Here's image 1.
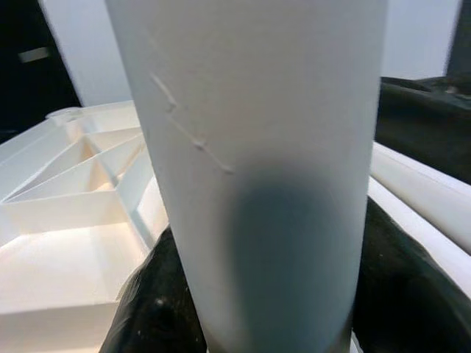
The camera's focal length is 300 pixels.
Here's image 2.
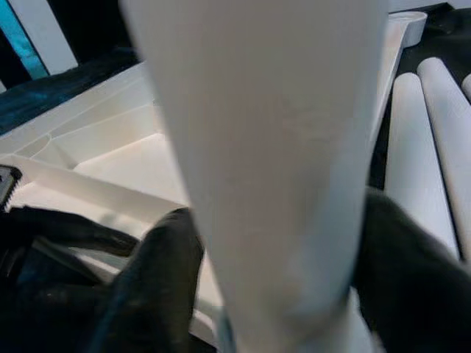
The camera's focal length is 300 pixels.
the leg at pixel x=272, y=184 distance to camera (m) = 0.055
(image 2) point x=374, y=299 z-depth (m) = 0.063
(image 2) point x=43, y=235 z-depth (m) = 0.158
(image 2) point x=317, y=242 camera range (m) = 0.062
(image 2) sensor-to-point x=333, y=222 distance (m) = 0.061
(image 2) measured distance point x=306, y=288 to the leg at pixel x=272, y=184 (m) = 0.028
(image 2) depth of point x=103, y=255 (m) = 0.175
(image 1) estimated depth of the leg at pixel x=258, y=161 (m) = 0.052
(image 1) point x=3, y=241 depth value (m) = 0.235
